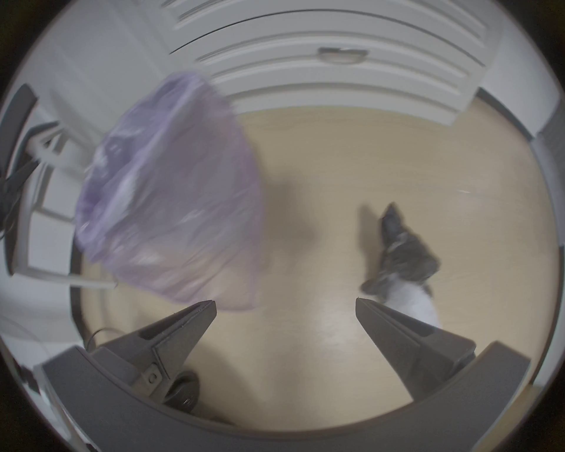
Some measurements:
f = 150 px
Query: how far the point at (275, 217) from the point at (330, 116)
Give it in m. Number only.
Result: 0.318
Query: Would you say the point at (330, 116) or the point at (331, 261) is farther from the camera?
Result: point at (330, 116)
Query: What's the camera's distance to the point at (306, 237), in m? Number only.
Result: 0.282
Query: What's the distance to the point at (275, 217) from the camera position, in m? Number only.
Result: 0.304
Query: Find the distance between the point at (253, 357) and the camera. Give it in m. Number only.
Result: 0.237
